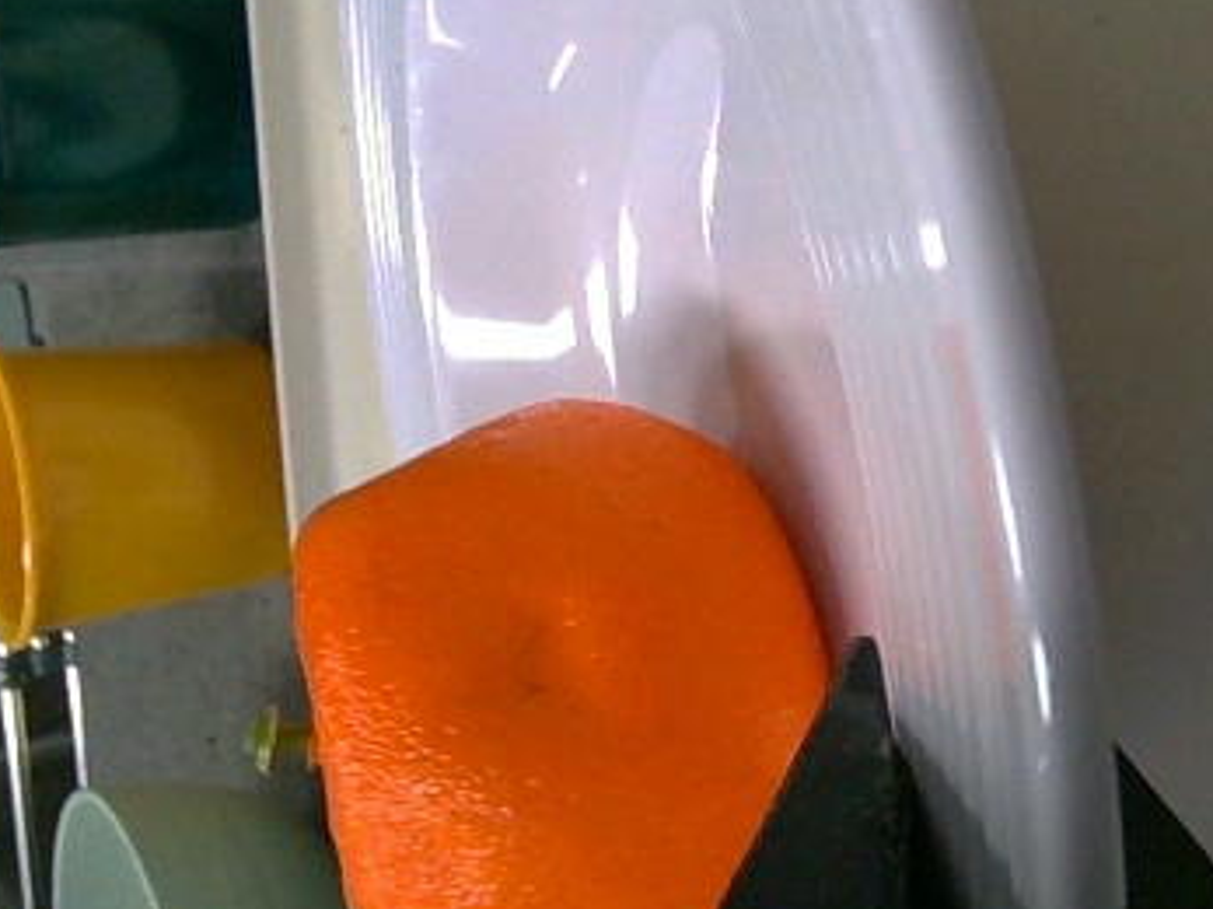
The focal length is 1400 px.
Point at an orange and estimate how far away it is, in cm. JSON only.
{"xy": [557, 627], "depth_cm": 13.4}
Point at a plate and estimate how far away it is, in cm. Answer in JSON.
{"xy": [665, 85], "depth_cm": 16.2}
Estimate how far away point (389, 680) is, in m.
0.14
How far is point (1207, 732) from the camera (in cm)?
14.3
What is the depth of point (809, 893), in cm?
7.3
